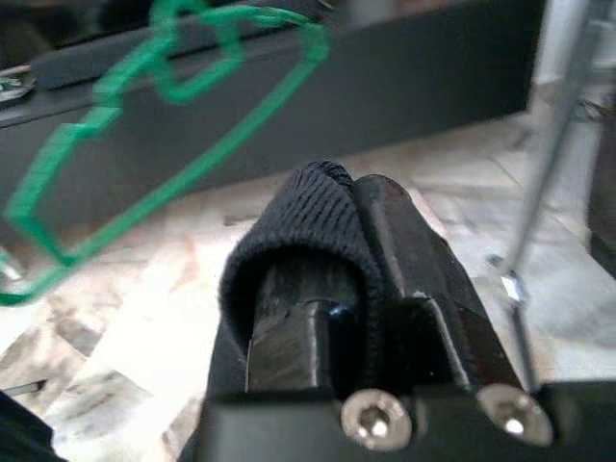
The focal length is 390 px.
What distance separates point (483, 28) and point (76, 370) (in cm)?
135.3

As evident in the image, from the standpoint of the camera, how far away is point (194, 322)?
1.06 m

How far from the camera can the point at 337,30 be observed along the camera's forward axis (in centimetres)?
89.2

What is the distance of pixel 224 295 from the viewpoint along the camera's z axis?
6.9cm

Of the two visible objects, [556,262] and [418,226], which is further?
[556,262]

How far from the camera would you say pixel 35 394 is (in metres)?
1.02

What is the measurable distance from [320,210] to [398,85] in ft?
3.34

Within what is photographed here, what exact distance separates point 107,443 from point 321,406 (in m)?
1.04

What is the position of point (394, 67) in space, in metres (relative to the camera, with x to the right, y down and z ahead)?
(0.218, -0.403, 0.957)

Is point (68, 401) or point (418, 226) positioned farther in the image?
point (68, 401)

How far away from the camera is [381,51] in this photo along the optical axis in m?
0.93

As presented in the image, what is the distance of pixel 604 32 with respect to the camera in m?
0.31

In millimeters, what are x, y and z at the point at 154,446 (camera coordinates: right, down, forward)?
(-332, 473, 843)

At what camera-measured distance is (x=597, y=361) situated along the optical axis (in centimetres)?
77.8

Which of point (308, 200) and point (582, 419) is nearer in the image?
point (582, 419)

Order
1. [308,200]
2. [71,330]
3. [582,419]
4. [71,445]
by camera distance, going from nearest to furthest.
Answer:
[582,419] → [308,200] → [71,445] → [71,330]

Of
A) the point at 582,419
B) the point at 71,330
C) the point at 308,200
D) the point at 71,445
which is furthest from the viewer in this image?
the point at 71,330

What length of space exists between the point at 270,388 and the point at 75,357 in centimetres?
122.6

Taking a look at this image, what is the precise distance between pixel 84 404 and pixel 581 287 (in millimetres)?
1228

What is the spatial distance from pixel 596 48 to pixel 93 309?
1298 millimetres

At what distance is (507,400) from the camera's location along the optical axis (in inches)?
2.05

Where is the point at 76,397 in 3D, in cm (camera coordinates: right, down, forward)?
(-58.0, 42.2, 97.4)

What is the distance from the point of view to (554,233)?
1.02 metres
